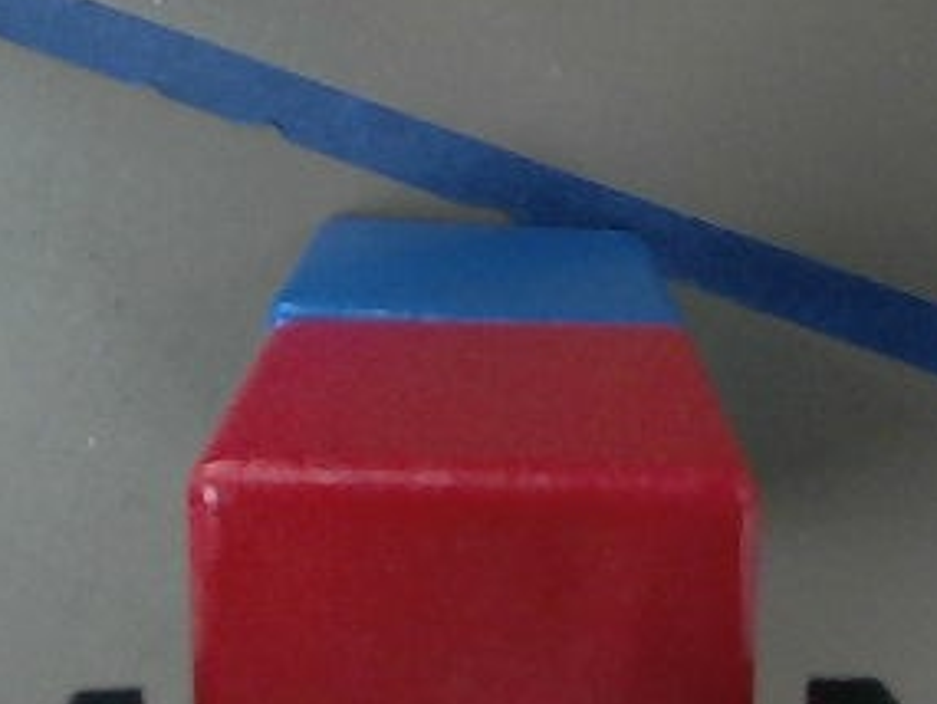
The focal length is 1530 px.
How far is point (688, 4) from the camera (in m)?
0.217
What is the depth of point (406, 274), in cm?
19.5
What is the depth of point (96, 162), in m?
0.229
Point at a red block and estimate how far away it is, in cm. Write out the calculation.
Position in the image: (471, 534)
Endpoints: (196, 643), (751, 652)
Span in the image = sqrt((751 - 196)**2 + (652 - 643)**2) = 555 px
Physical span ~ 4.8 cm
Depth = focal length * physical span / span in the image = 1530 * 4.8 / 555 = 13.2 cm
